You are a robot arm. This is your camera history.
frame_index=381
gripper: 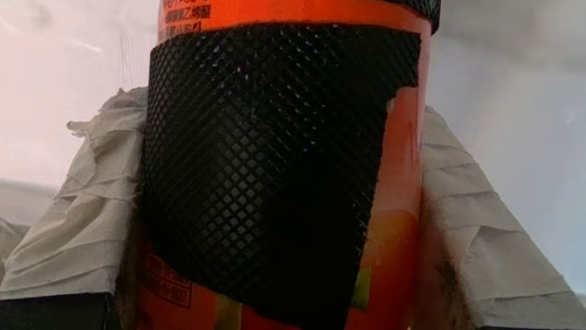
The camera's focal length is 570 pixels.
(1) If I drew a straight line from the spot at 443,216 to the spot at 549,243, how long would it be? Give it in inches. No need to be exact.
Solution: 16 inches.
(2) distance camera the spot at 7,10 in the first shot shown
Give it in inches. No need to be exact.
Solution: 13 inches.
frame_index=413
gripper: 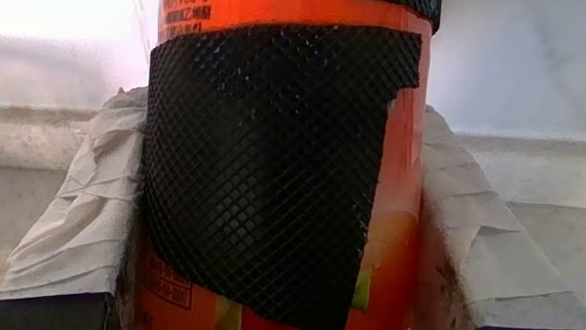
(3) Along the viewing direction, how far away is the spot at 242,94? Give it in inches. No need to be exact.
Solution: 4 inches.
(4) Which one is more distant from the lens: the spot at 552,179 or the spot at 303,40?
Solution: The spot at 552,179.
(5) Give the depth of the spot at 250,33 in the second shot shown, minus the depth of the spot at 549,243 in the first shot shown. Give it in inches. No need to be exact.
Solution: -15 inches.
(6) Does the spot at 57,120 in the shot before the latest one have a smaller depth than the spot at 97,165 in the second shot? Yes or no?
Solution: No.
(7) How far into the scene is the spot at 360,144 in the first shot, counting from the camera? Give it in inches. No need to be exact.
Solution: 4 inches.
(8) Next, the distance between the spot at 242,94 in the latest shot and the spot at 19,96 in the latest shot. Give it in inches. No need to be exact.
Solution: 11 inches.
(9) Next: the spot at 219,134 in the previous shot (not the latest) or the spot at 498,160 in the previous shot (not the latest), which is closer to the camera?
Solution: The spot at 219,134 in the previous shot (not the latest).
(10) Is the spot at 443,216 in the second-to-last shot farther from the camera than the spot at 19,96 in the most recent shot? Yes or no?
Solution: No.
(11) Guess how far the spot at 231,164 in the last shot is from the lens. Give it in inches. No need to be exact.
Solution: 4 inches.
